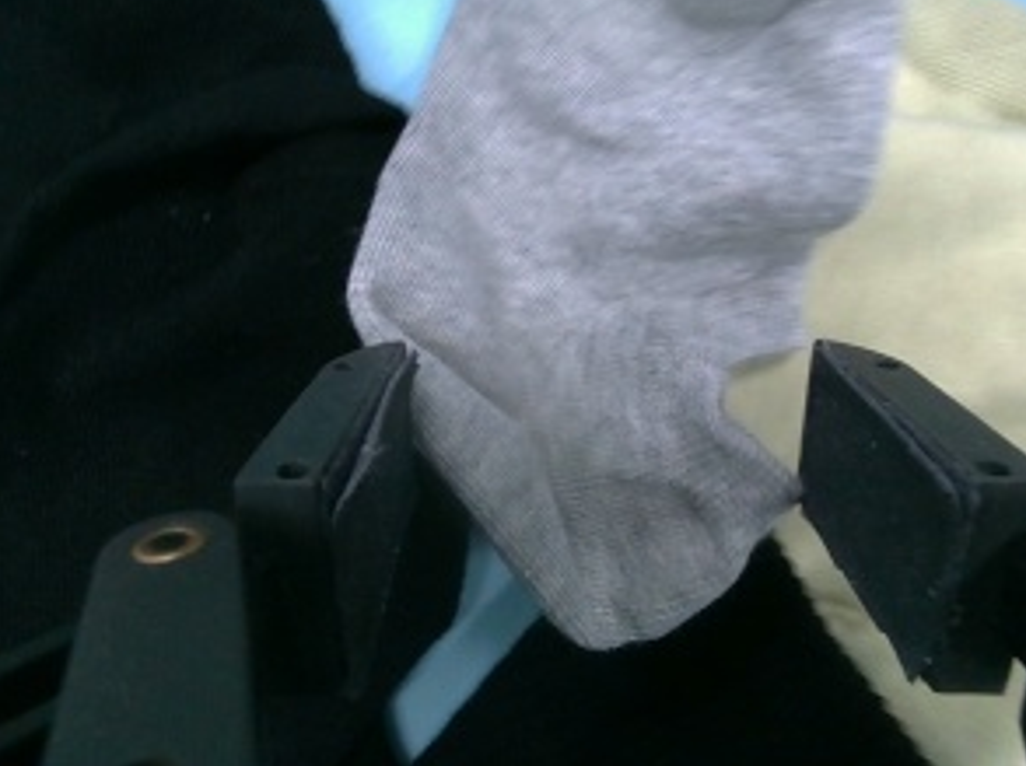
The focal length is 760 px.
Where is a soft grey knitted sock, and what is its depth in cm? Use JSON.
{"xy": [635, 155], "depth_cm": 10.8}
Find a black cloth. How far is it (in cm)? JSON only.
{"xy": [75, 320], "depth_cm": 11.5}
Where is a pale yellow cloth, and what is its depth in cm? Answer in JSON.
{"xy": [992, 274], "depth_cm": 13.3}
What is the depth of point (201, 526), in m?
0.068
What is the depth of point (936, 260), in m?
0.134
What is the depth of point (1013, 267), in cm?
13.2
